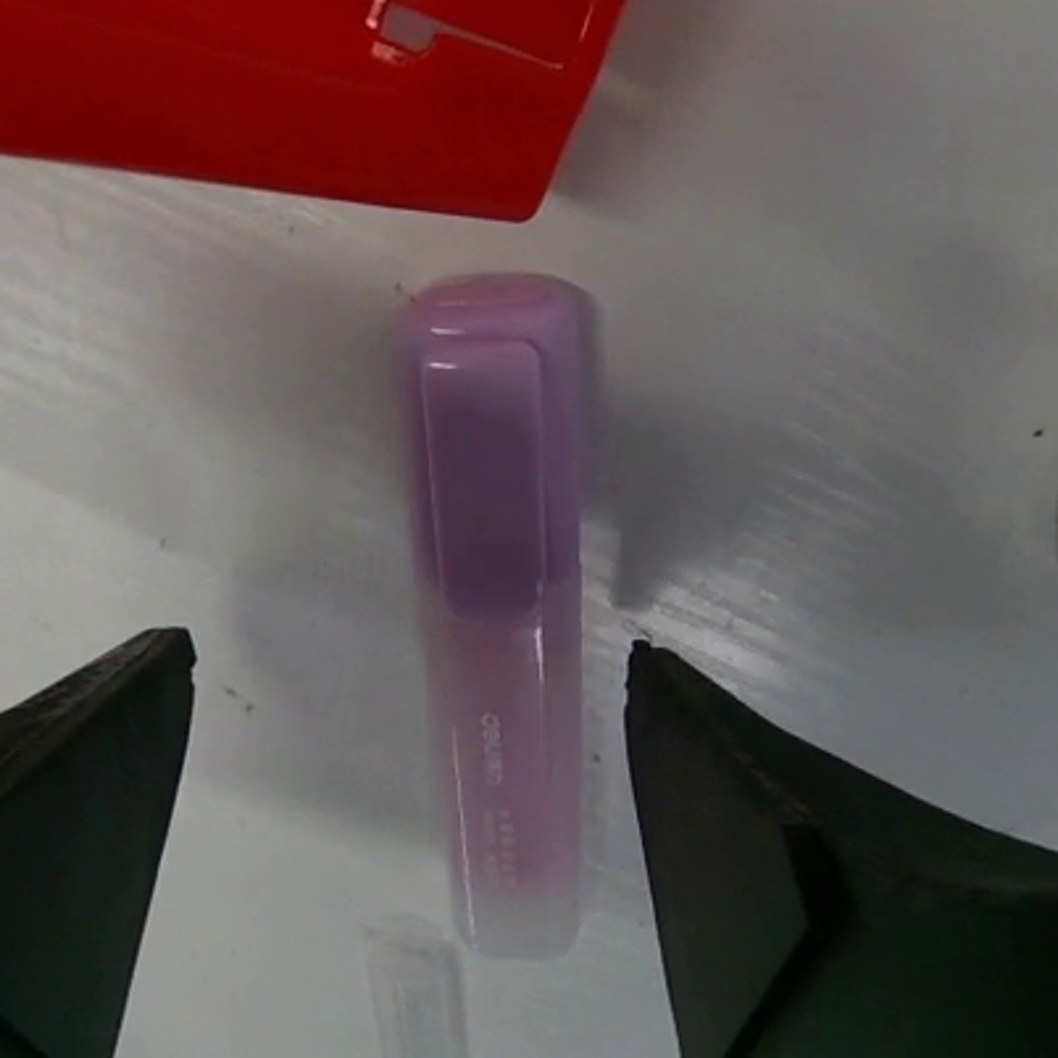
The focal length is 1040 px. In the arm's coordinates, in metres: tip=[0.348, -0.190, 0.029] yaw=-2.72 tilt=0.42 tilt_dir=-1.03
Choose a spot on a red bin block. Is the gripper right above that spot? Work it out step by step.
Red bin block: pixel (127, 64)
Where the gripper would land: (410, 604)
Error right in the image ≈ -0.013 m
Error up in the image ≈ 0.079 m
Image right, in the arm's axes = (cos(yaw), sin(yaw)) = (cos(-2.72), sin(-2.72)) = (-0.912, -0.409)
Image up, in the arm's axes = (-sin(yaw), cos(yaw)) = (0.409, -0.912)
Move = error right × image right + error up × image up = -0.013 × (-0.912, -0.409) + 0.079 × (0.409, -0.912) = (0.044, -0.067) m
Goal = tip + move = (0.348, -0.190) + (0.044, -0.067) = (0.392, -0.257) m
Distance to move = √(0.044² + (-0.067)²) = 0.080 m
Lined up (within 0.02 m)? 0.080 ≥ 0.02, so no
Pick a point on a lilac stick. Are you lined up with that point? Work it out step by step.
Lilac stick: pixel (501, 596)
Where the gripper would land: (410, 604)
Error right in the image ≈ 0.014 m
Error up in the image ≈ 0.007 m
Image right, in the arm's axes = (cos(yaw), sin(yaw)) = (cos(-2.72), sin(-2.72)) = (-0.912, -0.409)
Image up, in the arm's axes = (-sin(yaw), cos(yaw)) = (0.409, -0.912)
Move = error right × image right + error up × image up = 0.014 × (-0.912, -0.409) + 0.007 × (0.409, -0.912) = (-0.010, -0.012) m
Goal = tip + move = (0.348, -0.190) + (-0.010, -0.012) = (0.338, -0.202) m
Distance to move = √((-0.010)² + (-0.012)²) = 0.016 m
Lined up (within 0.02 m)? 0.016 < 0.02, so yes
